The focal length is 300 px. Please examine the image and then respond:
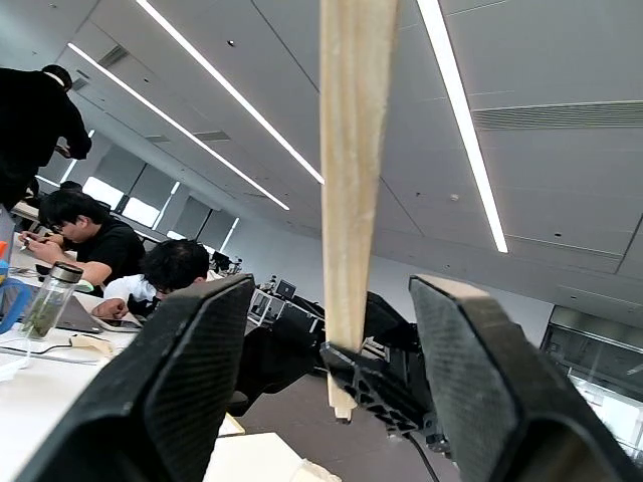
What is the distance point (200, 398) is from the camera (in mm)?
64

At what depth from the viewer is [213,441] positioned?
0.072 metres

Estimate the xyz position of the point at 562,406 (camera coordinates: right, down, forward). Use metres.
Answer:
(0.037, 0.023, 0.048)

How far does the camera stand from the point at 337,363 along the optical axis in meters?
0.158

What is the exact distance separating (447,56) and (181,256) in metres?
1.906

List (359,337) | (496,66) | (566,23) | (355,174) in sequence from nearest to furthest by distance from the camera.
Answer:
(355,174) < (359,337) < (566,23) < (496,66)

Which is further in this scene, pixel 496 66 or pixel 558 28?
pixel 496 66

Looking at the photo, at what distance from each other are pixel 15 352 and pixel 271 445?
1.885 feet

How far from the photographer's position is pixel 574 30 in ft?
4.835

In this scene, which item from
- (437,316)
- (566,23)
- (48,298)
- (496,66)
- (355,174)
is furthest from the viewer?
(496,66)

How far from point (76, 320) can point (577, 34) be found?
95.94 inches

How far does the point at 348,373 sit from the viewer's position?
16.5cm

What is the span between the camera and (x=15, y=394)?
507 millimetres

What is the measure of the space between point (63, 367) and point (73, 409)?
83.9cm

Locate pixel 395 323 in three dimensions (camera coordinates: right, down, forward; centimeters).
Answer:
(4.5, 4.1, 20.5)

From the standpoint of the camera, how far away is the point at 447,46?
1.782 m

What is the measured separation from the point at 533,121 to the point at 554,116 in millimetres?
114

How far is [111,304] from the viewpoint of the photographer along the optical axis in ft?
3.403

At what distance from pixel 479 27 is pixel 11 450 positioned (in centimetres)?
234.1

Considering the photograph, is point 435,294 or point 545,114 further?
point 545,114

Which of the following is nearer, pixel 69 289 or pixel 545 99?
pixel 69 289

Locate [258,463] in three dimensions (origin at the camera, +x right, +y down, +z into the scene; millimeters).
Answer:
(-144, 413, 630)

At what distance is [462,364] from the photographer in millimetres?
65
